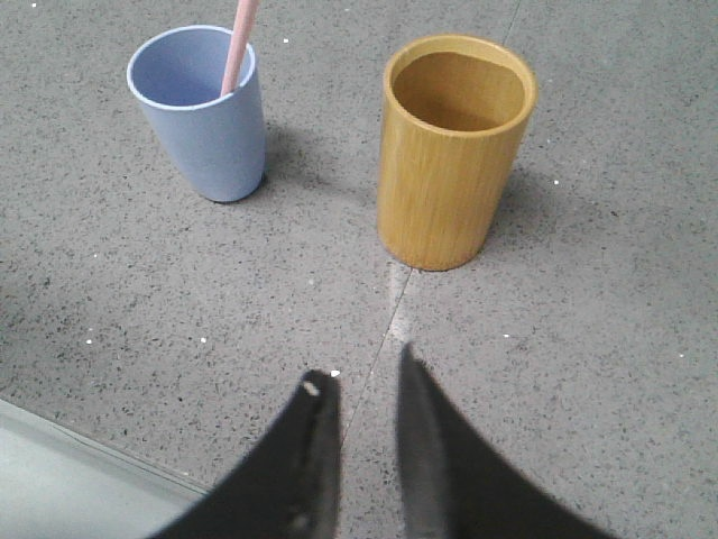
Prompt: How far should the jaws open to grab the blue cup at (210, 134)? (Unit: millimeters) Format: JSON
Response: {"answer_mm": 71}

